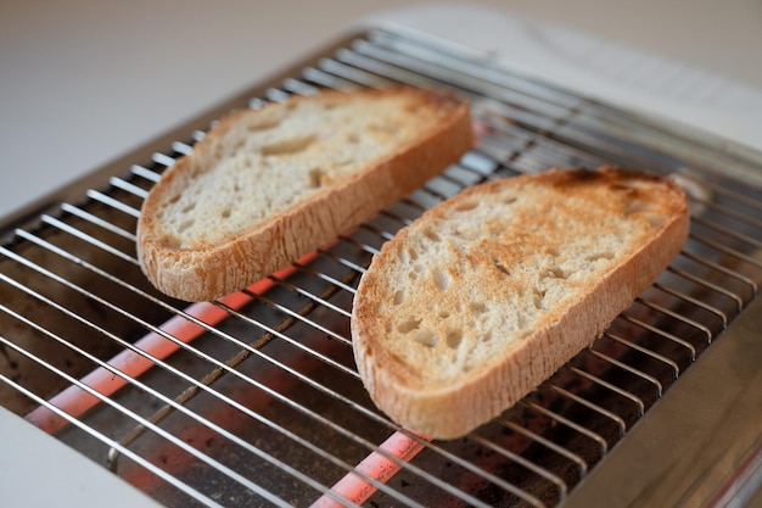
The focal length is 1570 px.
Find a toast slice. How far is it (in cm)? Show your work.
Pixel: (505, 289)
Edge pixels: (364, 381), (676, 184)
Apparent span = √((676 - 364)² + (381 - 184)²) = 369 px
Physical span ≈ 11.9 cm
Depth = focal length · physical span / apparent span = 1570 · 11.9 / 369 = 50.6 cm
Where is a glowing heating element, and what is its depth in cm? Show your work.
Pixel: (151, 347)
Edge pixels: (34, 423), (314, 252)
Apparent span = √((314 - 34)² + (423 - 252)²) = 328 px
Physical span ≈ 11.1 cm
Depth = focal length · physical span / apparent span = 1570 · 11.1 / 328 = 53.1 cm
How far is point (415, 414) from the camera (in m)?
0.46
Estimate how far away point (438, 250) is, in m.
0.53
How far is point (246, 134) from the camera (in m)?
0.61
